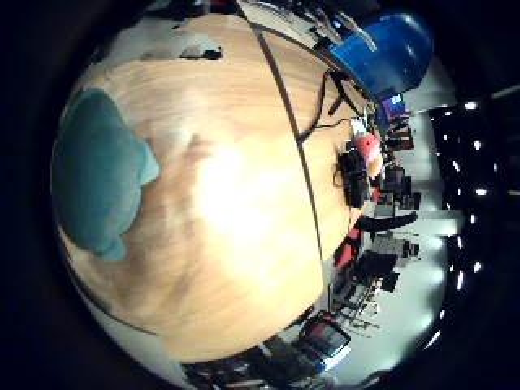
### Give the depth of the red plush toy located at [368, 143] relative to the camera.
377 millimeters

